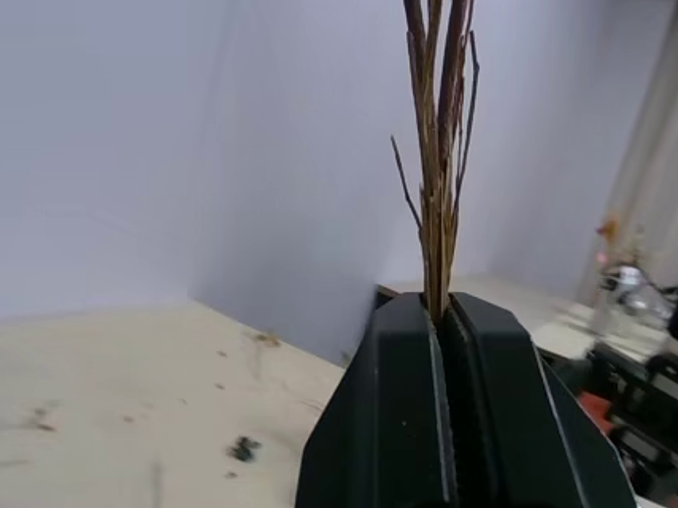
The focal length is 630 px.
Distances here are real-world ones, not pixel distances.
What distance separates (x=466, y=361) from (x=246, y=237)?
904mm

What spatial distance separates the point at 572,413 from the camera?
0.215 ft

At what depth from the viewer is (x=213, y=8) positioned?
797mm

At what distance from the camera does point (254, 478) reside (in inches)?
20.44

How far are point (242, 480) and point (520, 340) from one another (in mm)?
482

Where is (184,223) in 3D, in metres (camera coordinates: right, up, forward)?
(-0.207, 0.041, 0.869)

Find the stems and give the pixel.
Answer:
(439,194)

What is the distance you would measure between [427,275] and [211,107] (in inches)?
31.24

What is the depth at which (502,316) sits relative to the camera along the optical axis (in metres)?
0.082

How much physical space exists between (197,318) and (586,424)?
862 millimetres

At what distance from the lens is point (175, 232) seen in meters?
0.863

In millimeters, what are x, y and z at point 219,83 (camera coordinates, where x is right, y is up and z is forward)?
(-154, 222, 838)

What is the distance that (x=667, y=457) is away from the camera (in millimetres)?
309

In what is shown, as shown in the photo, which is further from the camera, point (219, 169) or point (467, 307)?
point (219, 169)

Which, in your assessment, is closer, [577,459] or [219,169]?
[577,459]

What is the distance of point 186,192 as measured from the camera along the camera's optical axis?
2.806ft

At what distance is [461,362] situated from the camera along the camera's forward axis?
7.5 centimetres

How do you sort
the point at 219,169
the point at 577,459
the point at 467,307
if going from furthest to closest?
the point at 219,169, the point at 467,307, the point at 577,459
